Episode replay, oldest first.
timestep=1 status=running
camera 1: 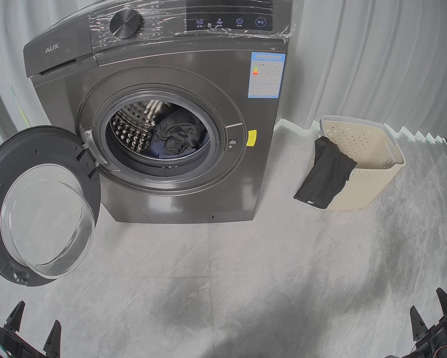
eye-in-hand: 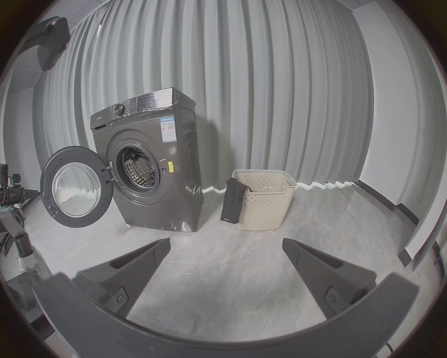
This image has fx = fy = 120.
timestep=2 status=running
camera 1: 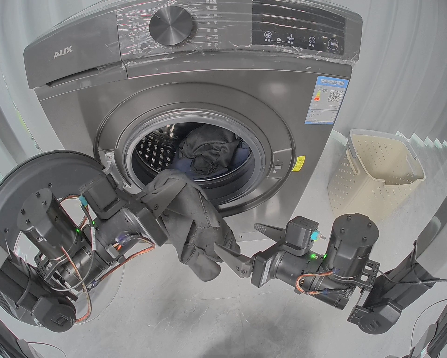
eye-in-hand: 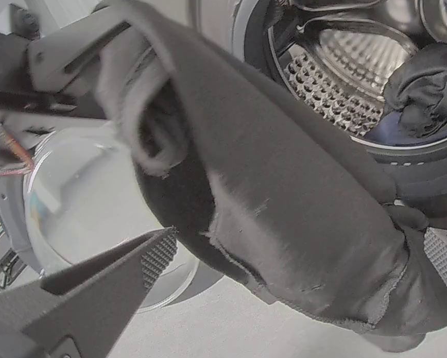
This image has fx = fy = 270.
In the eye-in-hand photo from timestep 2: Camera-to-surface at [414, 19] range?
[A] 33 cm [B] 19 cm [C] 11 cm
A
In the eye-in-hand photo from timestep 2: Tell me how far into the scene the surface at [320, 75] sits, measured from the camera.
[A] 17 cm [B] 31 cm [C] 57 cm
C
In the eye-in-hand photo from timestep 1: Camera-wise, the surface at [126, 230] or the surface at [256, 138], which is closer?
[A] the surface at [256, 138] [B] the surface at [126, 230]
B
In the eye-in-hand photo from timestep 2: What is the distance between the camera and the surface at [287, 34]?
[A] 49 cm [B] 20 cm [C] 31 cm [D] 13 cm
A
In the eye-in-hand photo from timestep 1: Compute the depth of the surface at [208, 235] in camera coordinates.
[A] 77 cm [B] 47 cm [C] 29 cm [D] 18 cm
A
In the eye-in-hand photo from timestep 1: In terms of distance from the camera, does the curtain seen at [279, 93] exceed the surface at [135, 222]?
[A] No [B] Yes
B
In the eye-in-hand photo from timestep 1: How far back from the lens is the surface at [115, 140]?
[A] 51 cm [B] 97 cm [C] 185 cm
A
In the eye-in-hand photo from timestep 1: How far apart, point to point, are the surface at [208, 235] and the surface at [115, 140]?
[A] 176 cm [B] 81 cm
B
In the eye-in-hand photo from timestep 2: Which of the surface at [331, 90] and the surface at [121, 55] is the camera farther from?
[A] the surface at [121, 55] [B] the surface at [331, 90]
B
